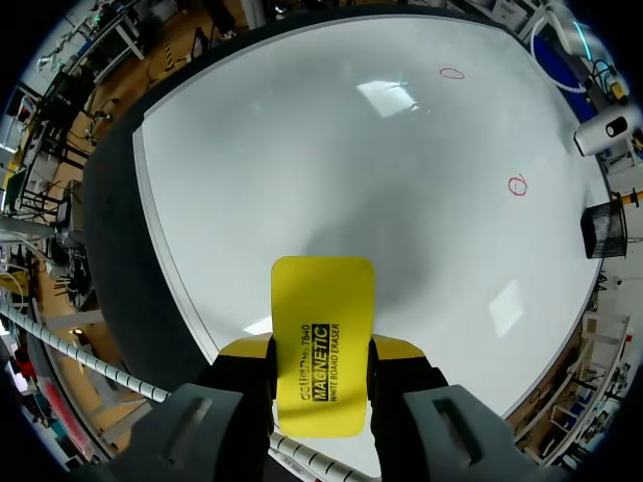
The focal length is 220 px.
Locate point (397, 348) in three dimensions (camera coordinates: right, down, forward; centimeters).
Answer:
(3.3, 4.6, 8.2)

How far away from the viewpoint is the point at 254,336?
90 millimetres

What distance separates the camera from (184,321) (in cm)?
15.7

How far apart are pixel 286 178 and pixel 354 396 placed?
0.504 ft

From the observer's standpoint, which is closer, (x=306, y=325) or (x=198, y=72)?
(x=306, y=325)

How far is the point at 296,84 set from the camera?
6.94 inches

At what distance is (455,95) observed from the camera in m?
0.174

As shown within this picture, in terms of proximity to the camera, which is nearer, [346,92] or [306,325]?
[306,325]

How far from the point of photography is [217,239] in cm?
16.3

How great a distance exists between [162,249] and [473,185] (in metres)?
0.293

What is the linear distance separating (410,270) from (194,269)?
6.86 inches

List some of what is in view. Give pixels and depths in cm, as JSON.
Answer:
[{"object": "eraser", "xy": [323, 341], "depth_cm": 8.8}]

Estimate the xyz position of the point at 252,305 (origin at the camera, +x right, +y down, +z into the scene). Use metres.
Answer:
(-0.053, 0.049, 0.158)

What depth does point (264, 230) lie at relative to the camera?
16.3 cm

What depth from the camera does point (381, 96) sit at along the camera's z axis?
0.173 meters

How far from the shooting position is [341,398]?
0.274ft

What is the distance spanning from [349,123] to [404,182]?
0.070 m
